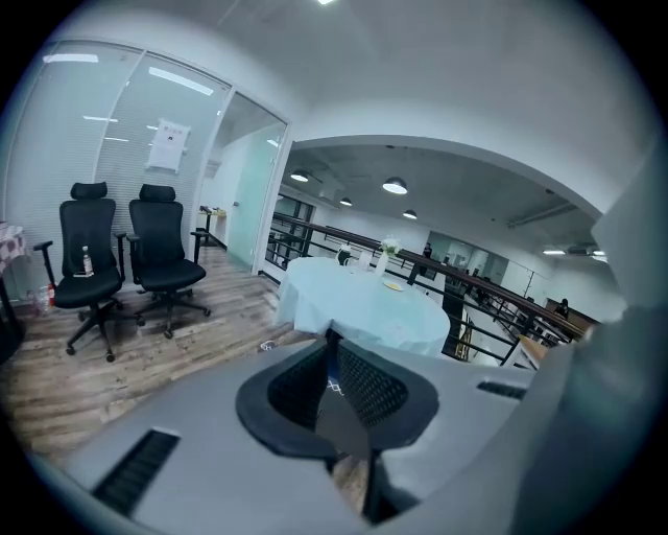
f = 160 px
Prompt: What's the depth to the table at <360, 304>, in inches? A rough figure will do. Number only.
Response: 25

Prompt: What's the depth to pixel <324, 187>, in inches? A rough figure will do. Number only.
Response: 210

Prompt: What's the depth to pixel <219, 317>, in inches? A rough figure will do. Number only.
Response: 49

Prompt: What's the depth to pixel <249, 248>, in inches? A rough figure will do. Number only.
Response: 91

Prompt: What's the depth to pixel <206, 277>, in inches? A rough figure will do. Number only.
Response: 70

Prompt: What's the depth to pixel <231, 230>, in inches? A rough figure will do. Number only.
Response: 102

